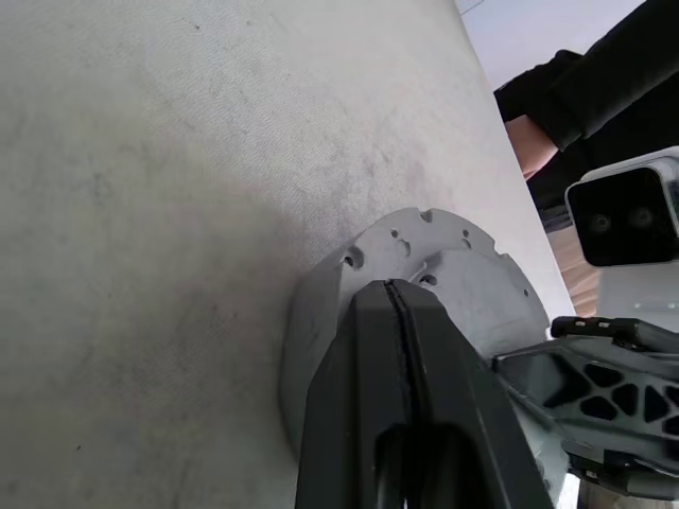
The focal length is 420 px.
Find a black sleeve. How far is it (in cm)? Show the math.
Pixel: (634, 57)
Opposite edges: (593, 46), (637, 99)
Size in the image = sqrt((637 - 593)^2 + (99 - 46)^2) = 69 px
True size ≈ 9.2 cm
Distance from the camera = focal length * true size / size in the image = 420 * 9.2 / 69 = 56.0 cm
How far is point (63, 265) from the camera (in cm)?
8.0
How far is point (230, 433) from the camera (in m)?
0.095
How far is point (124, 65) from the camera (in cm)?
10.8
